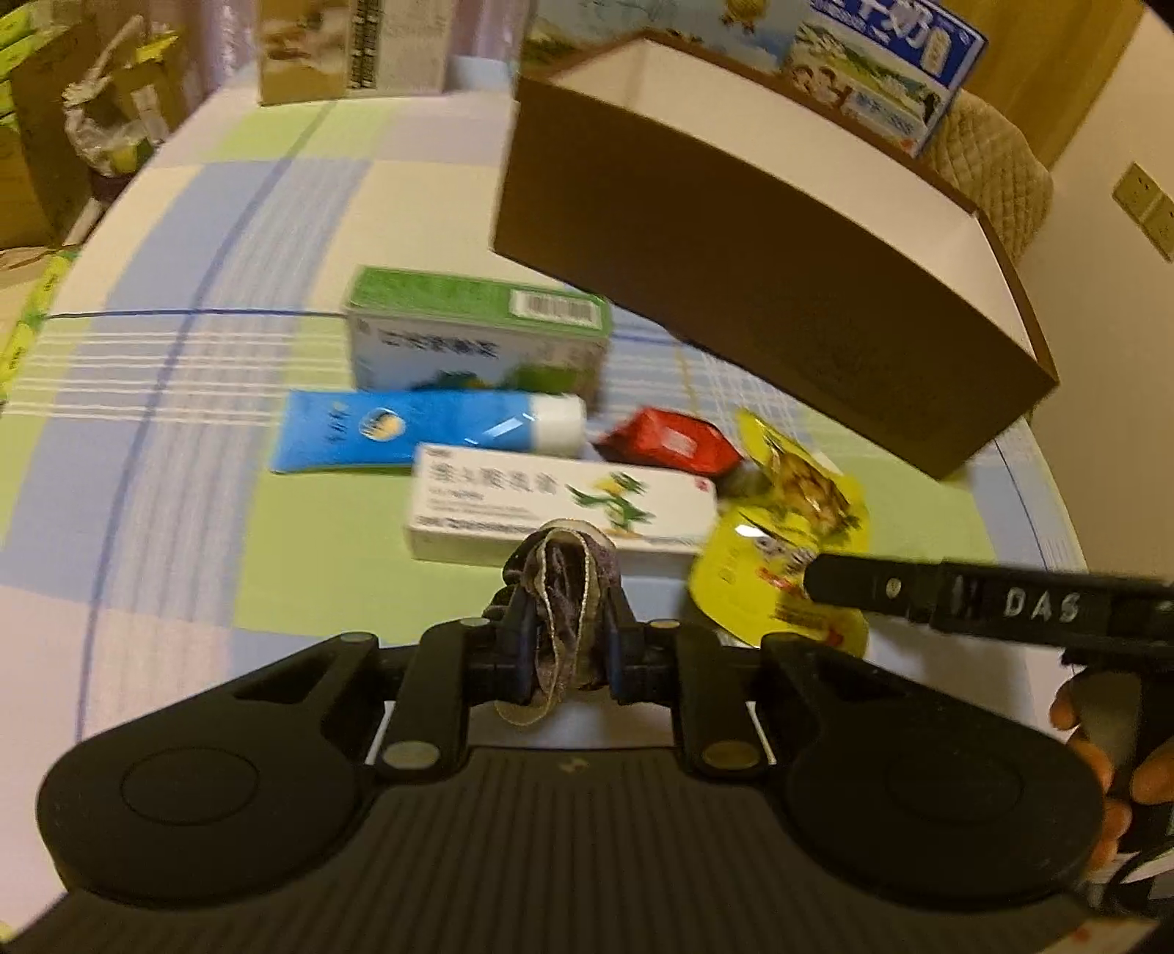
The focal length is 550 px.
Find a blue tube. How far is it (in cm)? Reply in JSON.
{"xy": [425, 430], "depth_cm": 23.8}
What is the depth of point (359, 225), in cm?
31.2
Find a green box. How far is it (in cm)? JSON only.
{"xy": [478, 335], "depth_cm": 22.5}
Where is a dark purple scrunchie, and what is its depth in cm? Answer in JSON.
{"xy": [563, 587], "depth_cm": 13.2}
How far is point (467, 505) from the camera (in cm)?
20.9
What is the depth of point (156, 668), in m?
0.161
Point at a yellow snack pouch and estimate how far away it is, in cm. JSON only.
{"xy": [789, 543], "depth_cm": 20.9}
